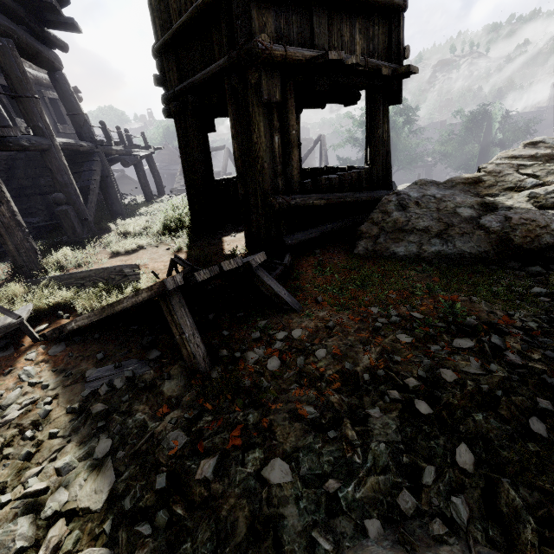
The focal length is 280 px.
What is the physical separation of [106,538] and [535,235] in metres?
5.16

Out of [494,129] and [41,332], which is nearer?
[41,332]

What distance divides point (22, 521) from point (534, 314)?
4.28 meters

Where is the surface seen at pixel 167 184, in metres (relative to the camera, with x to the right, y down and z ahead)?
(-17.27, -14.54, 43.69)

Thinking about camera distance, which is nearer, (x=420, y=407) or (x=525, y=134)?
(x=420, y=407)

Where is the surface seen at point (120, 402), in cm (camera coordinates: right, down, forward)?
(-129, 104, 229)

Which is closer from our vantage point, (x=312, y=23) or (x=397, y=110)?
(x=312, y=23)

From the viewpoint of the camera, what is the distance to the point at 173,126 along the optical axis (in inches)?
2167

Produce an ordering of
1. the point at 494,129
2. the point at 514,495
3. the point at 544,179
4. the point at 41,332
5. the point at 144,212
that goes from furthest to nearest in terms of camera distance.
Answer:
1. the point at 494,129
2. the point at 144,212
3. the point at 544,179
4. the point at 41,332
5. the point at 514,495

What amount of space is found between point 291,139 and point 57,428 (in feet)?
15.0

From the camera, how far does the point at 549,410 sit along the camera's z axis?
1.75 m

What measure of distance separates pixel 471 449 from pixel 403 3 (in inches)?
279

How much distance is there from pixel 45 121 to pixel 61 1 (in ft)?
9.67

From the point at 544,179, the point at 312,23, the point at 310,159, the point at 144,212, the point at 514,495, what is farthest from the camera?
the point at 310,159

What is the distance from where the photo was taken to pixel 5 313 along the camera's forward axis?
9.72 feet

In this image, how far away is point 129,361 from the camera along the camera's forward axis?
2.69 m

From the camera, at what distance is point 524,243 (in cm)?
360

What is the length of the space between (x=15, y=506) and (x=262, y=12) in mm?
5528

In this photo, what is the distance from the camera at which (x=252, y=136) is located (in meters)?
4.30

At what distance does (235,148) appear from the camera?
4.72 m

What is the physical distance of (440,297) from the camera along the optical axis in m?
3.01

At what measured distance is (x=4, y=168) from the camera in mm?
7711

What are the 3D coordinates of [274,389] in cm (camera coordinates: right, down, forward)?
(-2, 89, 220)
